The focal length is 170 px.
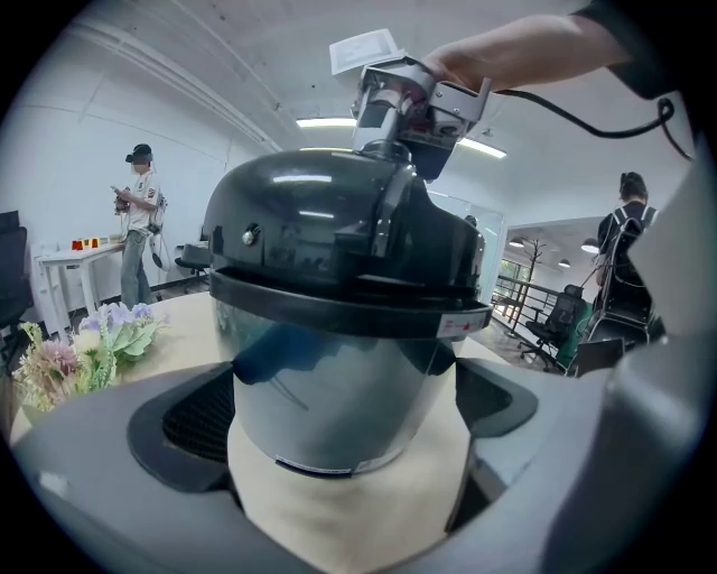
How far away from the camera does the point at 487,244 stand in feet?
10.877

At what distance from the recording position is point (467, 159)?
9.543 feet

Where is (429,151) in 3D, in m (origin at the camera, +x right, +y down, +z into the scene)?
(0.087, -0.155, 0.157)

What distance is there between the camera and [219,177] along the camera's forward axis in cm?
225.9

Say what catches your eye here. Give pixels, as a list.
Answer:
- lid [325, 224]

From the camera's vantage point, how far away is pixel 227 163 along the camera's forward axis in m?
2.320

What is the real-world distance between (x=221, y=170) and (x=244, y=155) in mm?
727

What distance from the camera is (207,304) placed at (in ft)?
1.320

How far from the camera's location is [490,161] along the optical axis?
278.6 centimetres

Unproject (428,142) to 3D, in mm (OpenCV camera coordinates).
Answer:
(83, -161, 148)

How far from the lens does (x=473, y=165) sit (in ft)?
9.578

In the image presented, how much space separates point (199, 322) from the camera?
1.031 feet
